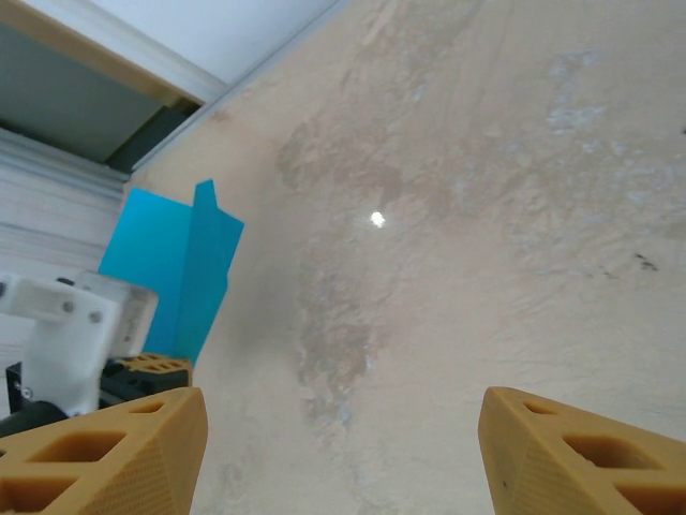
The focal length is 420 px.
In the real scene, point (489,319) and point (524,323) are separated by 2 centimetres, point to point.
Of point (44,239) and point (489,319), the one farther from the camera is point (44,239).
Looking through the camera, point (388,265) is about 32 centimetres away.
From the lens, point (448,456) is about 26 centimetres away.
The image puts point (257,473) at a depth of 36 centimetres.
